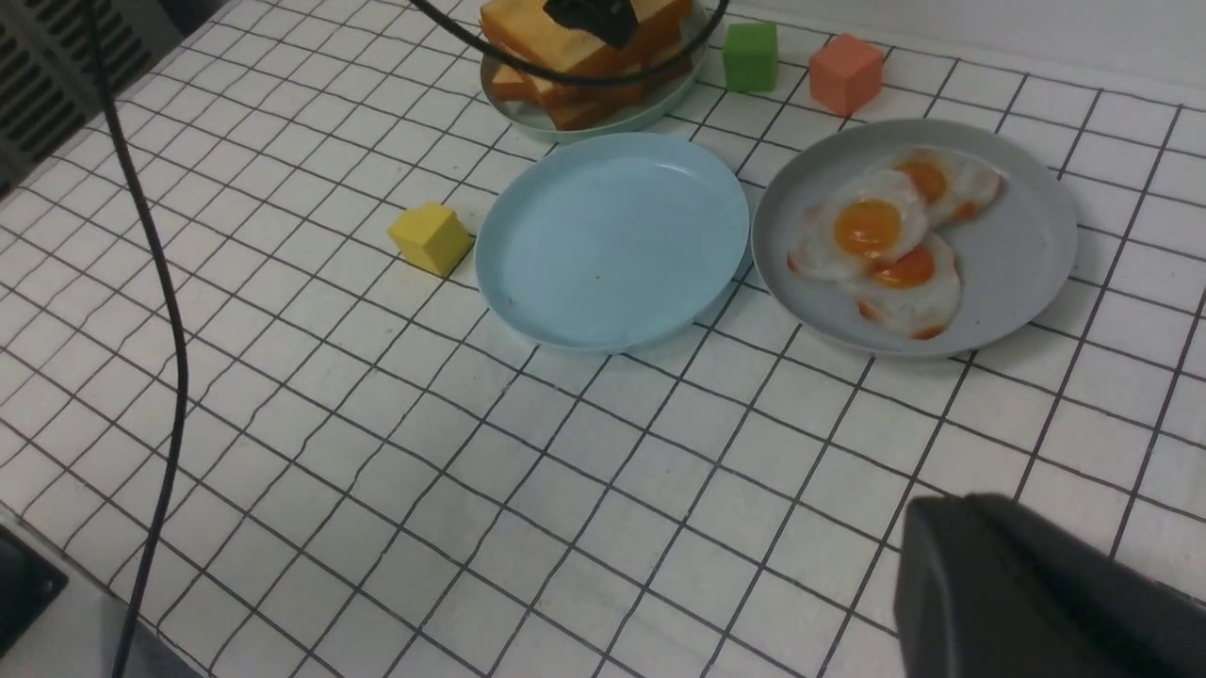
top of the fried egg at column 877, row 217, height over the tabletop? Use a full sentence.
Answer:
The top of the fried egg at column 877, row 217 is 29 millimetres above the tabletop.
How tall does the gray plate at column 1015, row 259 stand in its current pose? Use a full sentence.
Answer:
In this pose, the height of the gray plate at column 1015, row 259 is 16 millimetres.
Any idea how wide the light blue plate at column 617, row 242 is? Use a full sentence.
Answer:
In reality, the light blue plate at column 617, row 242 is 187 millimetres wide.
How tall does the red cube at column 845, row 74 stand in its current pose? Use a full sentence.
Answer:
As it sits, the red cube at column 845, row 74 is 37 millimetres tall.
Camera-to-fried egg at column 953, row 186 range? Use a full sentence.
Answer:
From the lens, the fried egg at column 953, row 186 is about 545 millimetres away.
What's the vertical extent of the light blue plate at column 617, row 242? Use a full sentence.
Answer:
In this pose, the height of the light blue plate at column 617, row 242 is 18 millimetres.
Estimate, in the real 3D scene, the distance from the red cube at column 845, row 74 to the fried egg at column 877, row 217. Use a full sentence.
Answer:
The fried egg at column 877, row 217 lies at a distance from the red cube at column 845, row 74 of about 122 millimetres.
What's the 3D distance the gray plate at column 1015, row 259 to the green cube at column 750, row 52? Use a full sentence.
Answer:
Measured in 3D, the distance from the gray plate at column 1015, row 259 to the green cube at column 750, row 52 is 242 millimetres.
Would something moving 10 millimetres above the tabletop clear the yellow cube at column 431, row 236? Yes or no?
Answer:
no
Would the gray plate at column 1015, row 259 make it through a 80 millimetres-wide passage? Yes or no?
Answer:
no
